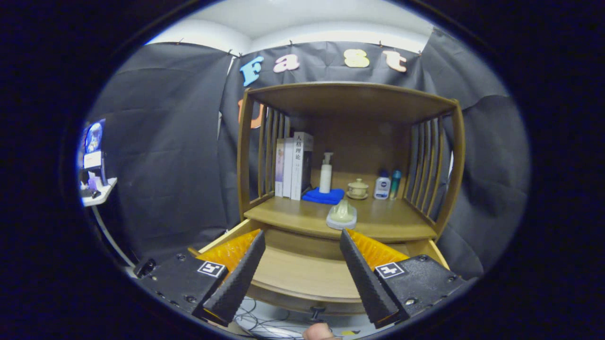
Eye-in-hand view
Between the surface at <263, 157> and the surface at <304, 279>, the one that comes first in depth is the surface at <304, 279>.
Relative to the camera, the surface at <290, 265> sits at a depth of 325 mm.
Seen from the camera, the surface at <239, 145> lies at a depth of 354 mm.
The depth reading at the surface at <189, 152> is 828 mm.
